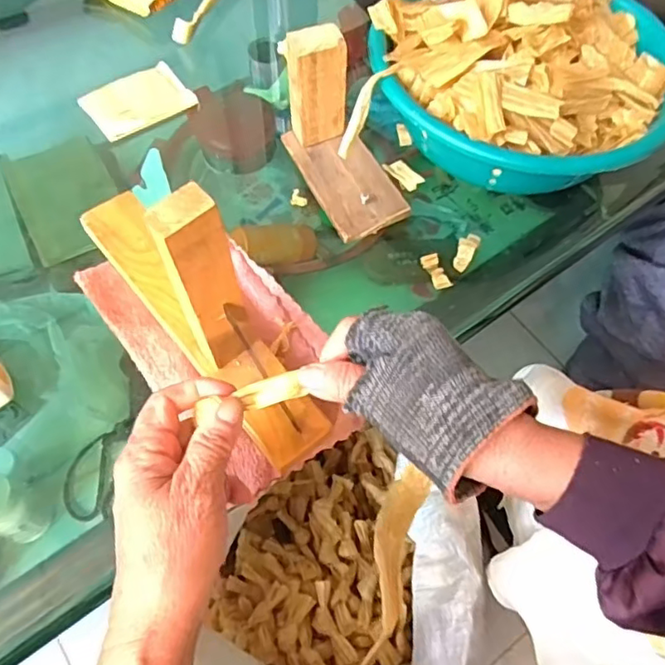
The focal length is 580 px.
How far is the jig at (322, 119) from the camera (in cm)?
46.8
